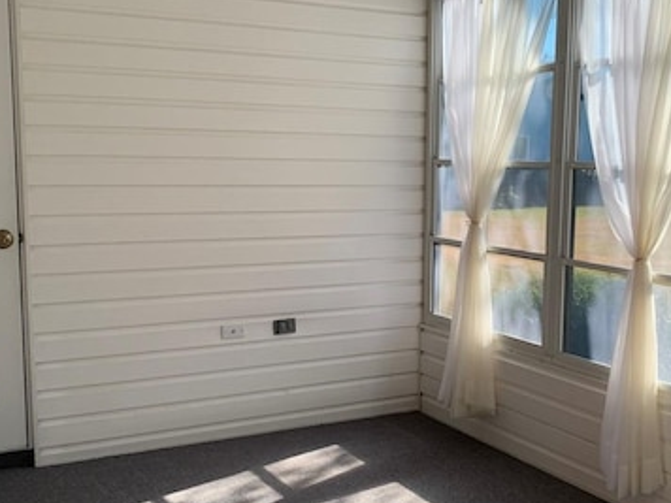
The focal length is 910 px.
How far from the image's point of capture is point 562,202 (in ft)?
14.1

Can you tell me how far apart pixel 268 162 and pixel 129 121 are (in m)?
0.77

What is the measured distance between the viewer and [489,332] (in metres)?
4.76

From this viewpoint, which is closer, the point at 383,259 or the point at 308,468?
the point at 308,468

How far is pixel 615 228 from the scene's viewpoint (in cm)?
386

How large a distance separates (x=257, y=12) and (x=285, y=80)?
376 millimetres

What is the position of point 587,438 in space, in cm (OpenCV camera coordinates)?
(116, 86, 413)

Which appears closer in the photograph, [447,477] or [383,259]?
[447,477]

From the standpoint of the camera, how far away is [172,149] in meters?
4.76

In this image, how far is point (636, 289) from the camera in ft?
12.2

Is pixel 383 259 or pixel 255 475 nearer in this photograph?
pixel 255 475

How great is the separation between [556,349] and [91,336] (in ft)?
7.61

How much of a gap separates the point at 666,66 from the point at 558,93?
29.0 inches

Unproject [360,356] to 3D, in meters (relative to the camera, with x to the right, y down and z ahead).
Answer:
(0.15, 0.62, 5.35)

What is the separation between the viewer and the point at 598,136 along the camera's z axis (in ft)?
12.9

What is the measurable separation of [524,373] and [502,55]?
63.6 inches

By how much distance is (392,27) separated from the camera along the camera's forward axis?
5271 millimetres

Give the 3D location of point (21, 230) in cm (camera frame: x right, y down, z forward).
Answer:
(-149, -10, 450)

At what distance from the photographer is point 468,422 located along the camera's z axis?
5018 millimetres

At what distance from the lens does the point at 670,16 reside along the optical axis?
3.59 metres

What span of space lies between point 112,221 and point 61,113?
0.56 m
